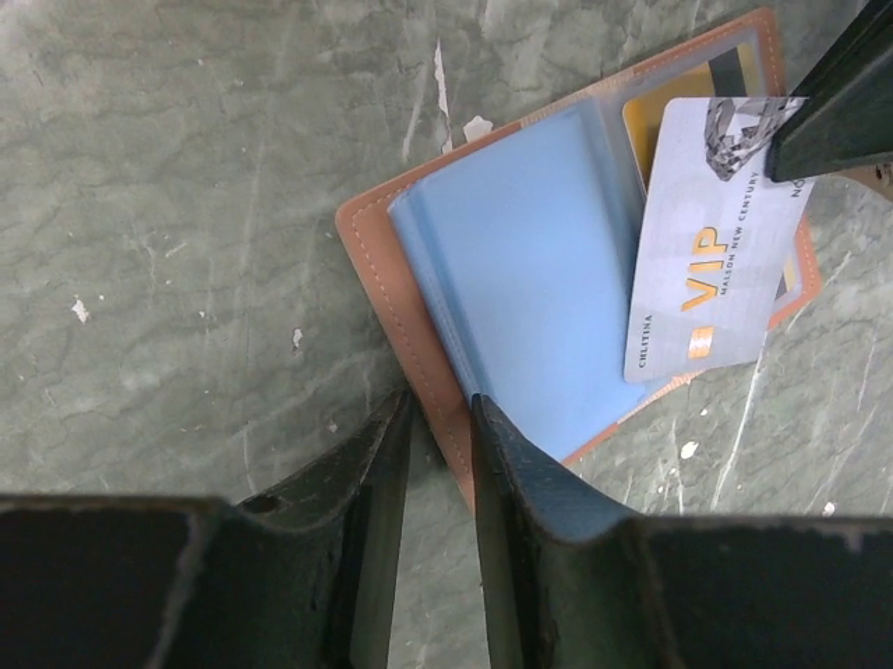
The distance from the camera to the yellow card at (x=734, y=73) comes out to 6.6 inches.
